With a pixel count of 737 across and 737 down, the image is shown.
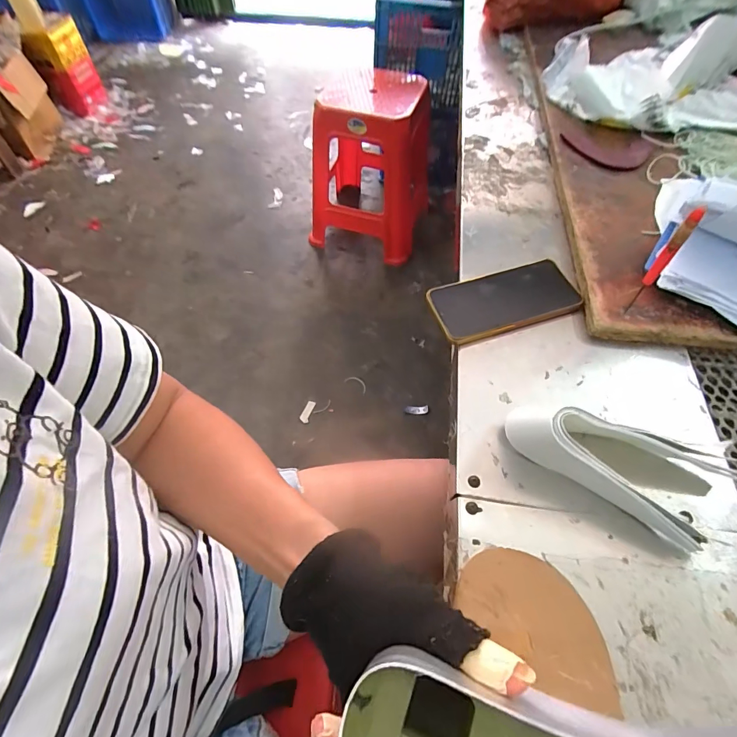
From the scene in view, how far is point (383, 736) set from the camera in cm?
14.3

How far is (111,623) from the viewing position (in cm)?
17.2

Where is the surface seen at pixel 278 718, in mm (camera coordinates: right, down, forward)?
(-94, 364, 410)

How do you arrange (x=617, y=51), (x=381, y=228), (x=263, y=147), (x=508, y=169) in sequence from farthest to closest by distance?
1. (x=263, y=147)
2. (x=381, y=228)
3. (x=617, y=51)
4. (x=508, y=169)

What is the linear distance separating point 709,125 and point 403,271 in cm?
95.9

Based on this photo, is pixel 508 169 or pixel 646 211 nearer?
pixel 646 211

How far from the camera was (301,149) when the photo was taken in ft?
6.35

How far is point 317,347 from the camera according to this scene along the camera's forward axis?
1.31m

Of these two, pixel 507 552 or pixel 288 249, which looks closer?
pixel 507 552

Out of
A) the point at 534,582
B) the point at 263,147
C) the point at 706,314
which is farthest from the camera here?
the point at 263,147

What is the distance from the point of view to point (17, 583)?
0.486 ft

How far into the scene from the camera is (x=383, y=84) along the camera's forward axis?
1.16m

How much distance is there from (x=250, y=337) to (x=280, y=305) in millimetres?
160

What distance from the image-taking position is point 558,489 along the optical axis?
333 mm

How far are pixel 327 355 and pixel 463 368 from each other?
0.91 metres

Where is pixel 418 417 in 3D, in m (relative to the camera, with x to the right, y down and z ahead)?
(0.147, 0.143, 1.159)

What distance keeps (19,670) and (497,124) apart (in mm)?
788

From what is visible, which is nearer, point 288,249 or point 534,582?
point 534,582

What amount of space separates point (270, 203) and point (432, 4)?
893 mm

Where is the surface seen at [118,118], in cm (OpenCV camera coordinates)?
(-126.0, -125.7, 198.1)

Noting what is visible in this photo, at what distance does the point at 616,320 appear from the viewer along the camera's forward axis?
0.40 metres

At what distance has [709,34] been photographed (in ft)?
1.83

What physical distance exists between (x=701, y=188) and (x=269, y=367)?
1121 millimetres
